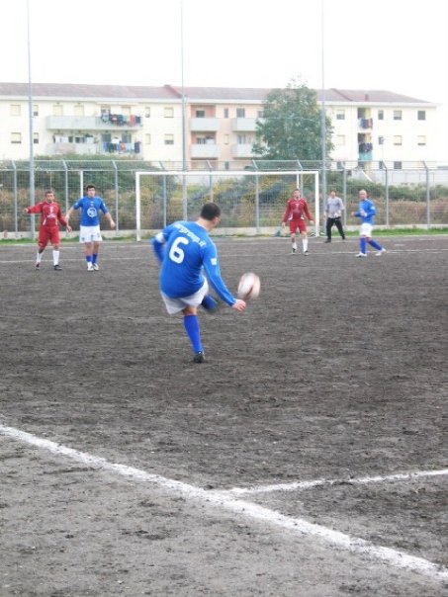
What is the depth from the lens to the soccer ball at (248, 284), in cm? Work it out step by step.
Edges: (248, 272), (248, 299)
Real size across the view ≈ 26.2 cm
Size in the image = 299 - 272 = 27 px
Focal length ≈ 1060 px
Depth = focal length * real size / size in the image = 1060 * 26.2 / 27 = 1028.6 cm
